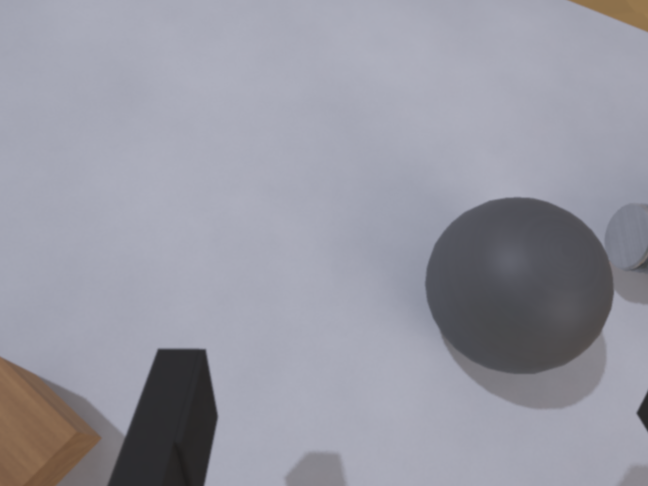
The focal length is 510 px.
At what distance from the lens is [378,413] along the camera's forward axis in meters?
0.17

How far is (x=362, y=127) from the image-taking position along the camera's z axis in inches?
8.52

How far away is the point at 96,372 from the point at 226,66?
132 millimetres

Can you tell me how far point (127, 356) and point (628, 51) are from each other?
0.28 meters

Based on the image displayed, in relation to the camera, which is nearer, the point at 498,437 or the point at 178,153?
the point at 498,437

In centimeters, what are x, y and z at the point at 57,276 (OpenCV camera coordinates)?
(-8.8, 1.1, 17.0)

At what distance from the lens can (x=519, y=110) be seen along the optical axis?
236 millimetres

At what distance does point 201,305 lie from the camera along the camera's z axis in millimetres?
174

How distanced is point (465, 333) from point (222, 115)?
12.7 cm

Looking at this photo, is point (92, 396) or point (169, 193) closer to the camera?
point (92, 396)

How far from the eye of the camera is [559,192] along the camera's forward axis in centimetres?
22.1

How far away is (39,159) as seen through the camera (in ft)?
0.61

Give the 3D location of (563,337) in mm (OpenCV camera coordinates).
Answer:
(67, 26, 141)

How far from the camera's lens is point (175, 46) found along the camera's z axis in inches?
8.52

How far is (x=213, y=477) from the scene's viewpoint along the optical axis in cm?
15.4

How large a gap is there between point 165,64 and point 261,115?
1.78 inches

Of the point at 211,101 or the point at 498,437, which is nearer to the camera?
the point at 498,437

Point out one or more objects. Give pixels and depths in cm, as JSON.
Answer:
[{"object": "block", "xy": [30, 433], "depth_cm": 12.5}, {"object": "ball", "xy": [519, 285], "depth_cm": 13.9}]
